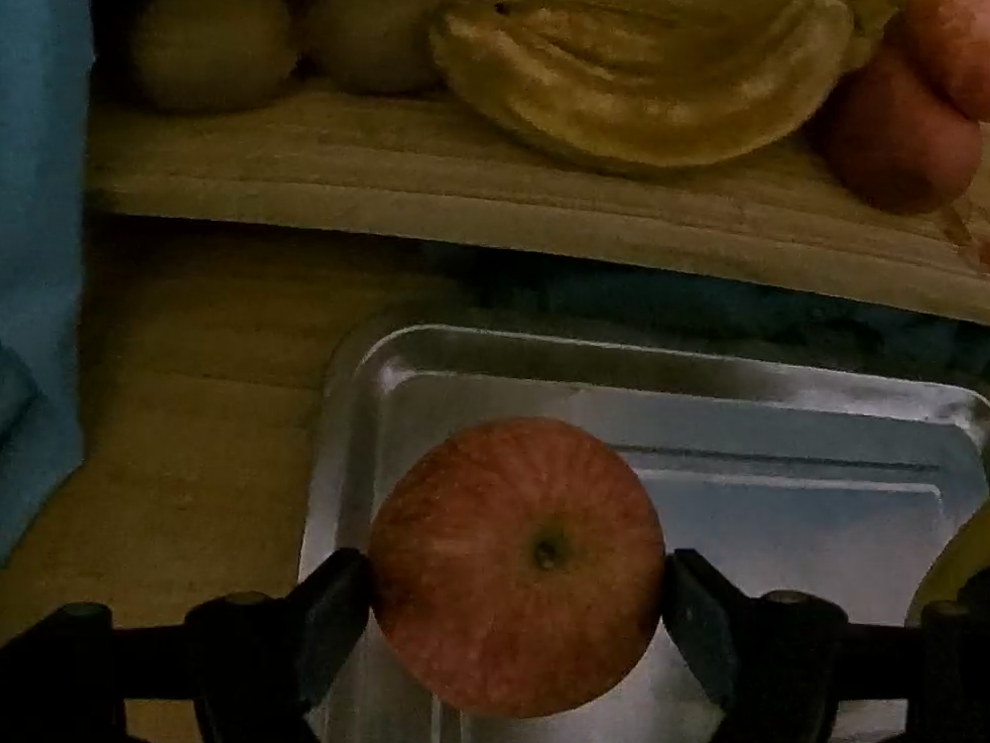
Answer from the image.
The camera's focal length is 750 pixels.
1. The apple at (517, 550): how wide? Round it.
Approximately 6 centimeters
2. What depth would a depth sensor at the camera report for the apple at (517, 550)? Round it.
Approximately 13 centimeters
